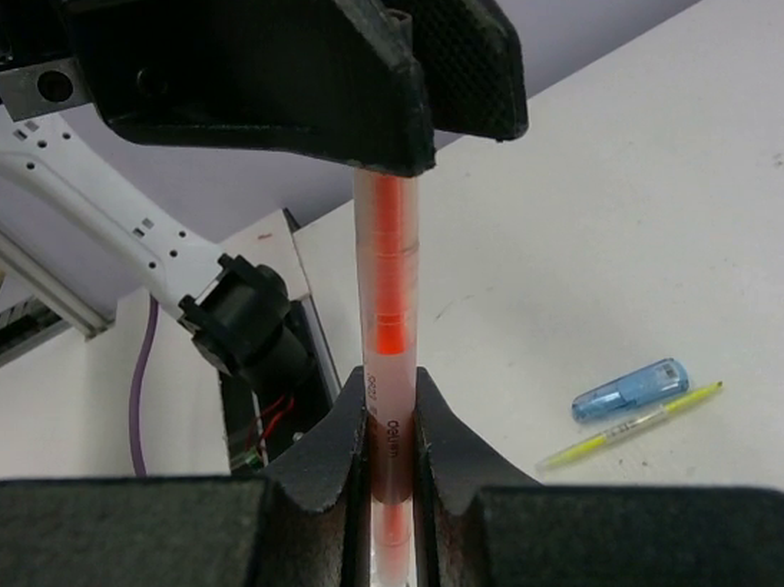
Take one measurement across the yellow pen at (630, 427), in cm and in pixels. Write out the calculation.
Physical size: about 14.5 cm
Edges: (536, 470), (721, 387)
Size in pixels = sqrt((721 - 536)^2 + (470 - 387)^2) = 203 px
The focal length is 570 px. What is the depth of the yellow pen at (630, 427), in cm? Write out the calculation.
Distance = focal length * physical size / size in pixels = 570 * 14.5 / 203 = 40.7 cm
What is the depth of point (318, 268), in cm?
67.7
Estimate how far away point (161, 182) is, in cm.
70.3
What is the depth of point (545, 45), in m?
0.749
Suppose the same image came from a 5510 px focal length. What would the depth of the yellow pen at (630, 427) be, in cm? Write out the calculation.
Distance = focal length * physical size / size in pixels = 5510 * 14.5 / 203 = 393.6 cm
